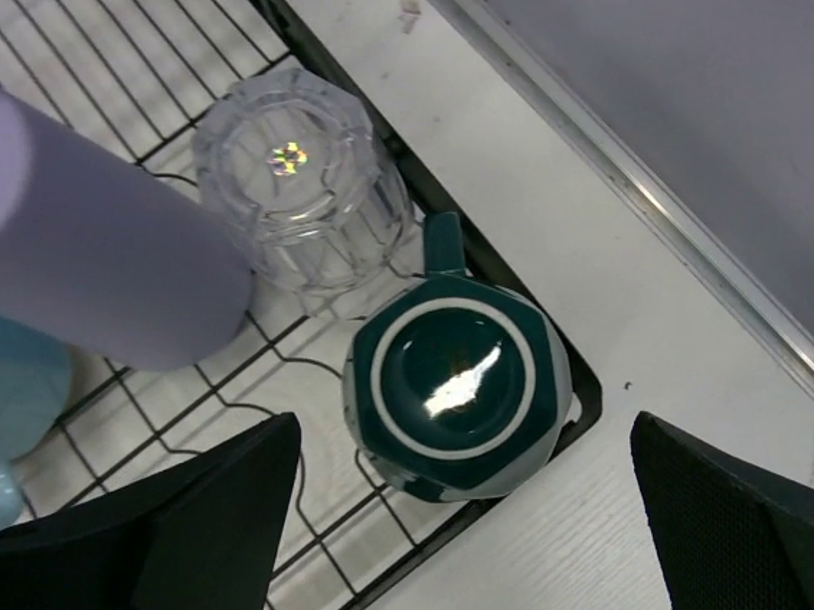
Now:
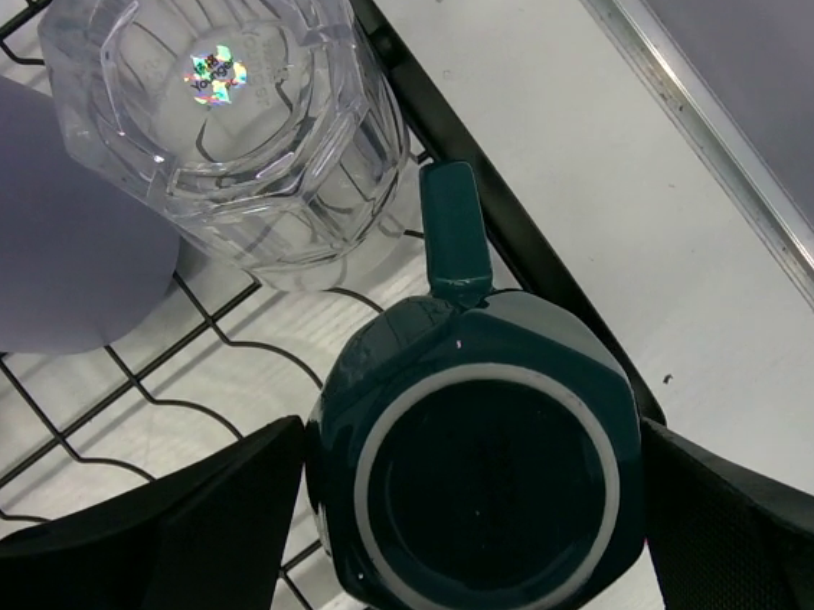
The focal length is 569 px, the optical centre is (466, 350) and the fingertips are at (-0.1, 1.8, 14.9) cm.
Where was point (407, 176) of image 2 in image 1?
[413, 236]
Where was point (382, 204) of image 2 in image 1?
[392, 248]
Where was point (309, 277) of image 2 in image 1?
[341, 304]
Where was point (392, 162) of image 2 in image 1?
[398, 217]
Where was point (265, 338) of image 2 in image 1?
[310, 361]
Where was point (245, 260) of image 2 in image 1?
[298, 280]
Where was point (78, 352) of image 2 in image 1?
[176, 367]
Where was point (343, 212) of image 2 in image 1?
[363, 249]
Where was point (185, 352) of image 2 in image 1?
[251, 371]
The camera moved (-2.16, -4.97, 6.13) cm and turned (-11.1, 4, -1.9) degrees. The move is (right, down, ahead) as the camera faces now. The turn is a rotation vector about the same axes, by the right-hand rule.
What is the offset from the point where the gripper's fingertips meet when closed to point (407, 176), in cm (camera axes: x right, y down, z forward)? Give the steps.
Same point in image 1: (413, 236)
Lens distortion: small
Without the rotation = (413, 236) rotated by (11.1, -4, 1.9) degrees = (374, 111)
Shift in y = 111 - 176 = -65 px
Pixels from centre = 111 - 350 = -239 px
Depth = (focal length * move down - pixels from centre * move ahead) / shift = (569 * (-4.97) - (-239) * 6.13) / (-65) = (-2827.93 - (-1465.07)) / (-65) = -1362.86 / (-65) = 21.0 cm
Right of the camera = (x - centre x) * depth / focal length = (407 - 466) * 21.0 / 569 = -2.2 cm
Down from the camera = (y - centre y) * depth / focal length = (176 - 350) * 21.0 / 569 = -6.4 cm
From the fingertips = (right, down, depth) - fingertips = (-2.2, -6.4, 21.0) - (-0.1, 1.8, 14.9) = (-2.1, -8.2, 6.1) cm
Between the fingers? no
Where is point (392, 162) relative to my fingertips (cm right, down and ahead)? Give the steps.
Same point in image 1: (398, 217)
Lens distortion: small
Without the rotation = (398, 217) rotated by (11.1, -4, 1.9) degrees = (358, 88)
Shift in y = 88 - 162 = -74 px
Pixels from centre = 88 - 350 = -262 px
Depth = (focal length * move down - pixels from centre * move ahead) / shift = (569 * (-4.97) - (-262) * 6.13) / (-74) = (-2827.93 - (-1606.06)) / (-74) = -1221.87 / (-74) = 16.5 cm
Right of the camera = (x - centre x) * depth / focal length = (392 - 466) * 16.5 / 569 = -2.1 cm
Down from the camera = (y - centre y) * depth / focal length = (162 - 350) * 16.5 / 569 = -5.5 cm
From the fingertips = (right, down, depth) - fingertips = (-2.1, -5.5, 16.5) - (-0.1, 1.8, 14.9) = (-2.0, -7.3, 1.6) cm
Between the fingers? no
